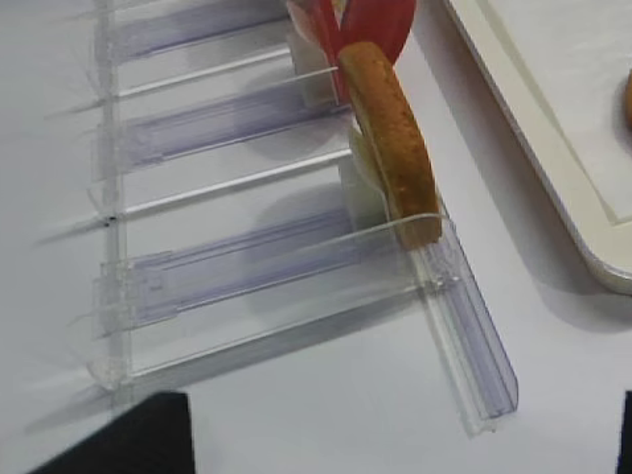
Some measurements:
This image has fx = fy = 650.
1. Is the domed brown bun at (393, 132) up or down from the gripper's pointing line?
up
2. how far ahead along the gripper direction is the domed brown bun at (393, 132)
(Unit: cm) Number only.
16.9
